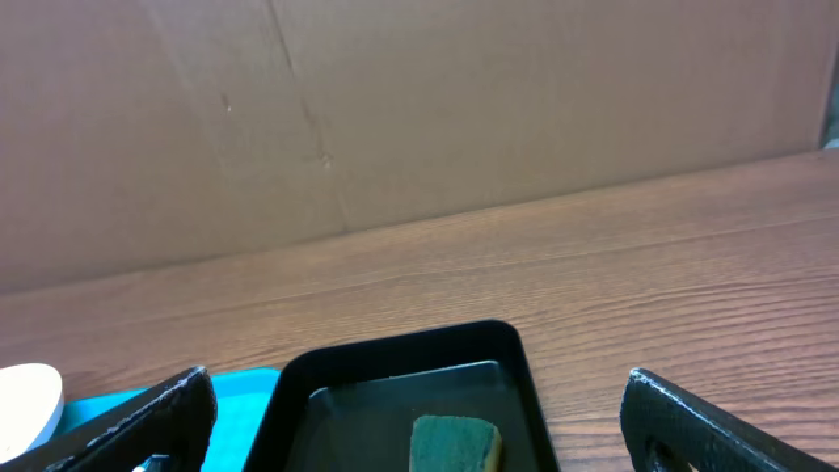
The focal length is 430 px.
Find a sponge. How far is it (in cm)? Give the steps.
Pixel: (455, 443)
Edge pixels: (410, 443), (500, 443)
Span in the image = 500 - 410 = 90 px
Physical span ≈ 5.4 cm
Depth = focal length · physical span / span in the image = 430 · 5.4 / 90 = 25.8 cm
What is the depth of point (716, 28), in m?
0.503
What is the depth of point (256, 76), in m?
0.551
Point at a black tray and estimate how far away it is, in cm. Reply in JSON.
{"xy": [357, 388], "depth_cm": 35.1}
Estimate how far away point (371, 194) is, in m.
0.626
